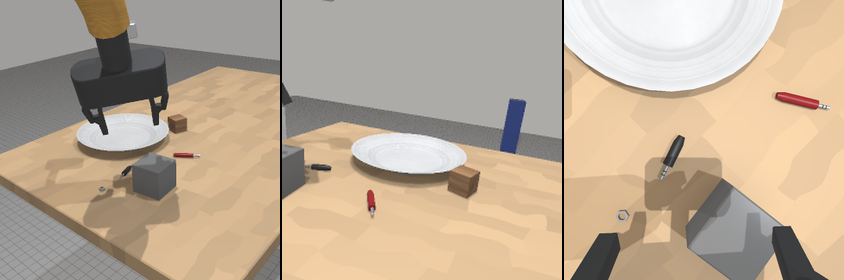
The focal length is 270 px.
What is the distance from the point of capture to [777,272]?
25.7 cm

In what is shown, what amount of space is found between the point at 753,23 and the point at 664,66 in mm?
91

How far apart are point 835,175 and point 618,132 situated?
214 mm

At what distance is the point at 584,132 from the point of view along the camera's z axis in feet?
0.802

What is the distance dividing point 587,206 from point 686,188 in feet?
0.293

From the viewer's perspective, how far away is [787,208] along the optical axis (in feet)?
0.853

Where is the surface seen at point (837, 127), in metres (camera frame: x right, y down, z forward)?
(0.135, -0.013, 0.267)

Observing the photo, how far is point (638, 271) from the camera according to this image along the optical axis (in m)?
0.246

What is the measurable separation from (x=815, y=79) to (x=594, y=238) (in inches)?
10.13

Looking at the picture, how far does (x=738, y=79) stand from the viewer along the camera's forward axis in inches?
10.18

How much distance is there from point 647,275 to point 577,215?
0.082 m

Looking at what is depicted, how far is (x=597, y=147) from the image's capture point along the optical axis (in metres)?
0.245

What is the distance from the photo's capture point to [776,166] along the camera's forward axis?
26.0cm

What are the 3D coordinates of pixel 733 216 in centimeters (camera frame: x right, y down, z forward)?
(2.2, 5.7, 19.9)

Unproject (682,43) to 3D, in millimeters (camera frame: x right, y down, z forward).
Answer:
(-20, -90, 250)

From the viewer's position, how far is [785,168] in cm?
26.1

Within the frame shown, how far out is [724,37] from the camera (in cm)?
24.9
